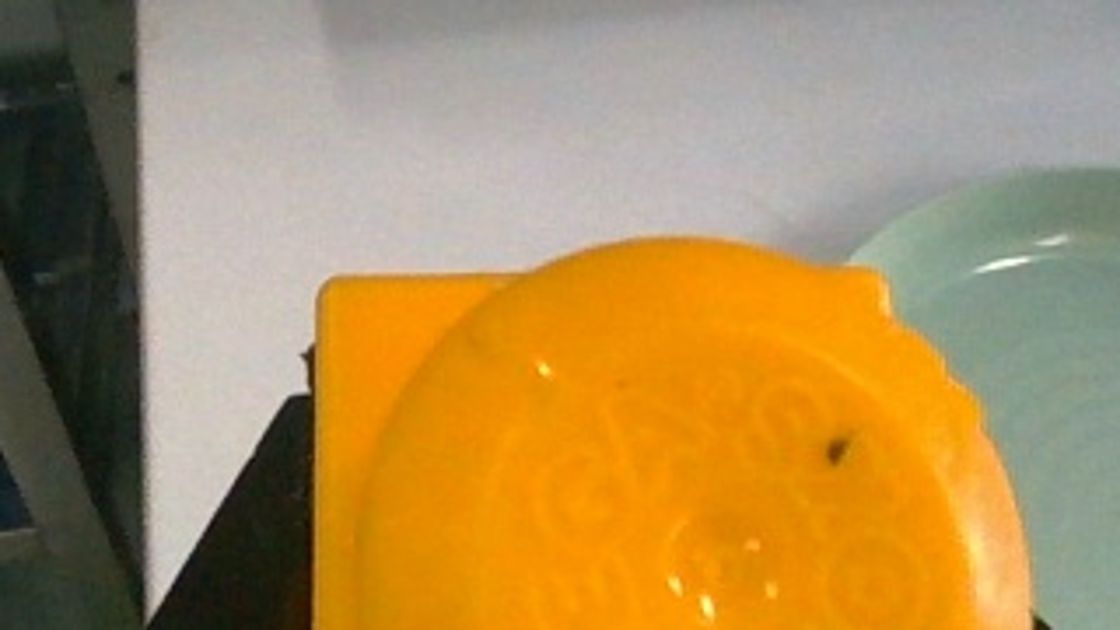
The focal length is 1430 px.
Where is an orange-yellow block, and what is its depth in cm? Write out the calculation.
Position in the image: (680, 603)
Endpoints: (316, 593), (1027, 593)
Apparent span = 1027 - 316 = 711 px
Real span: about 3.3 cm
Depth = focal length * real span / apparent span = 1430 * 3.3 / 711 = 6.6 cm
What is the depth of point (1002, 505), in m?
0.067
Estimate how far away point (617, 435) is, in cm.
6.4
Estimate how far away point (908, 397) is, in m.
0.072
